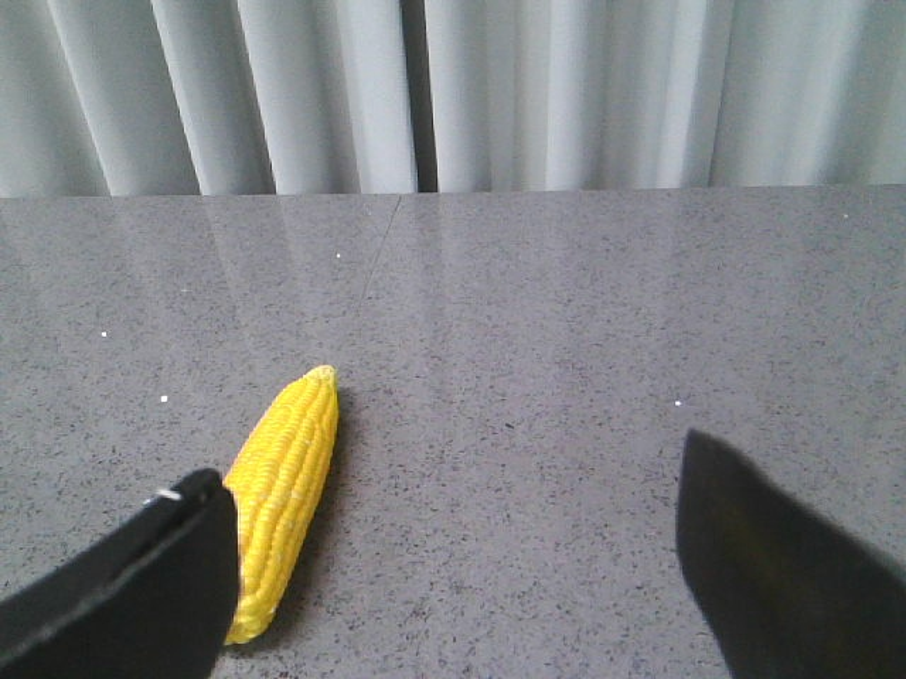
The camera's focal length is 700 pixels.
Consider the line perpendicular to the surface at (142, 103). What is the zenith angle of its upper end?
87°
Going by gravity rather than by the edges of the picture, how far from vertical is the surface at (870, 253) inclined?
90°
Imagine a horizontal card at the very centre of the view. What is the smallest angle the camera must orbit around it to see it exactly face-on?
55°
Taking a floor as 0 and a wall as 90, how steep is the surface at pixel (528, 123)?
88°
